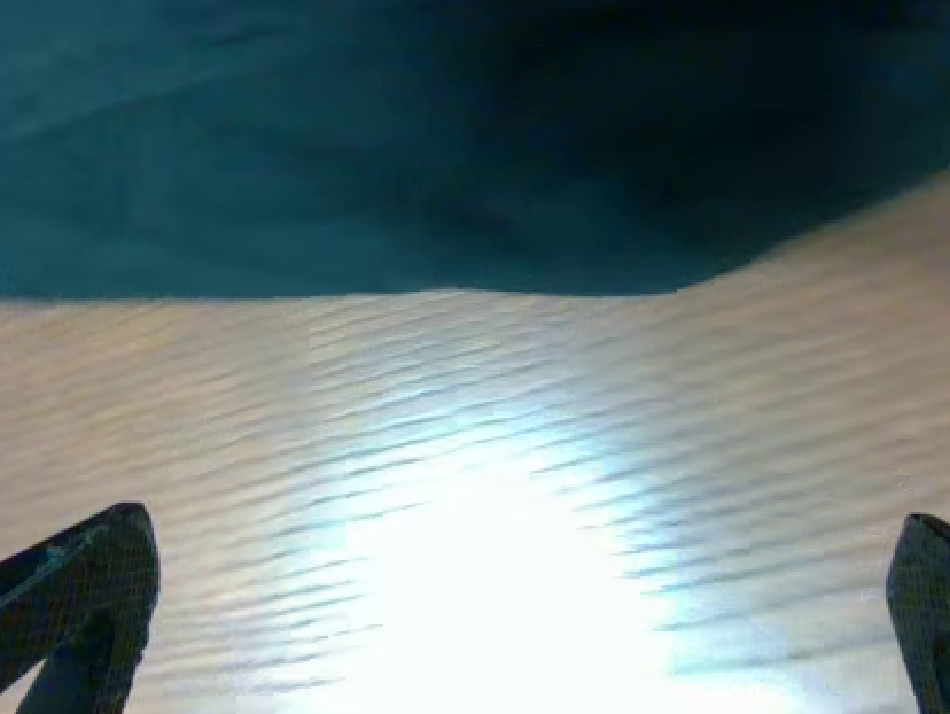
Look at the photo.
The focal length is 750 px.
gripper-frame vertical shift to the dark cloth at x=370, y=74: up by 4 cm
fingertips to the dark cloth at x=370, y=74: 13 cm
